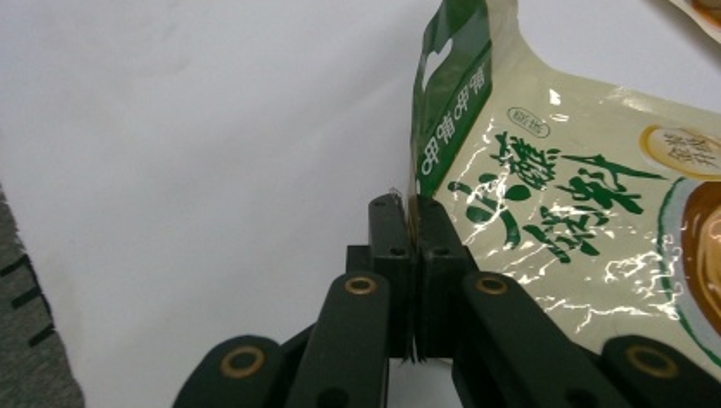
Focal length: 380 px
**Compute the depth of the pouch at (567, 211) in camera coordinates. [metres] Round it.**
0.13 metres.

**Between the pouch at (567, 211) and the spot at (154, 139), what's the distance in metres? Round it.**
0.16 metres.

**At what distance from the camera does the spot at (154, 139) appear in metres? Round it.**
0.15 metres.

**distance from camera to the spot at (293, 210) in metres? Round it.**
0.13 metres.

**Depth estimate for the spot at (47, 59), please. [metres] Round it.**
0.17 metres.

